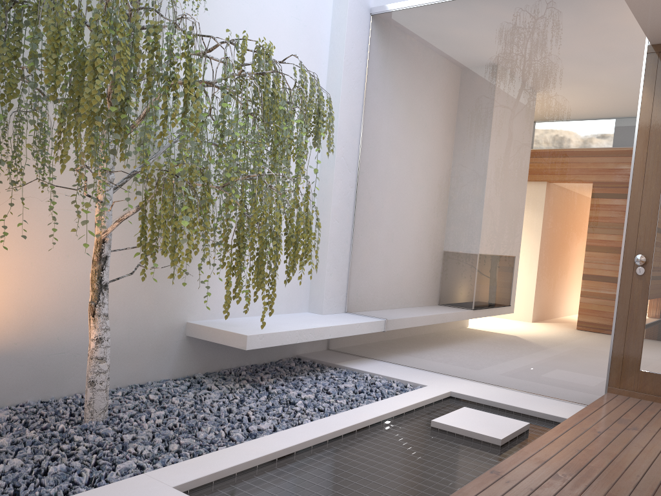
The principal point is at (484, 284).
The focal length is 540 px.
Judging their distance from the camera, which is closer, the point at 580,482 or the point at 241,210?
the point at 580,482

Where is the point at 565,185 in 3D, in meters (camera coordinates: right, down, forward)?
(0.60, -0.75, 4.10)

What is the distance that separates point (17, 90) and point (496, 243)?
3005 millimetres

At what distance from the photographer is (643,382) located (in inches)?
150

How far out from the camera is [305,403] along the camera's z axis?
360 cm

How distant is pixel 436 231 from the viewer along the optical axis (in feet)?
15.3

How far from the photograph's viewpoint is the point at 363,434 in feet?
10.5

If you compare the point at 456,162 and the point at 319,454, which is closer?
the point at 319,454

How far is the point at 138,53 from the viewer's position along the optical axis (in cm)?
204

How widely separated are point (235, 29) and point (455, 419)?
3330mm

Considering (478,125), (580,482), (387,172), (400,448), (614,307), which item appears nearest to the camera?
(580,482)

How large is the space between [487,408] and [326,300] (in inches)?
76.4

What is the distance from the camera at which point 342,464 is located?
275 centimetres

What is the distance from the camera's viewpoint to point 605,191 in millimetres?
3946

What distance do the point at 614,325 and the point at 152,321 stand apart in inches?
128

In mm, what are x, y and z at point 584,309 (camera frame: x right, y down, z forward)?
(755, 180, 4028)

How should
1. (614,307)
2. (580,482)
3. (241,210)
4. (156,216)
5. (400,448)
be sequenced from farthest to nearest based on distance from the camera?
(614,307) → (400,448) → (241,210) → (156,216) → (580,482)

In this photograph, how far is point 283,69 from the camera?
4484 mm

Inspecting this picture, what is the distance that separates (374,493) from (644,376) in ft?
6.97

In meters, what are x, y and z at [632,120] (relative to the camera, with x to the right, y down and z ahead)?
(1.04, -1.16, 3.84)

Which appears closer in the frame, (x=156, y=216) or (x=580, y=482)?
(x=580, y=482)

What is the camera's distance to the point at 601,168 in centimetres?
396

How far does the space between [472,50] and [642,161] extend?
5.80ft
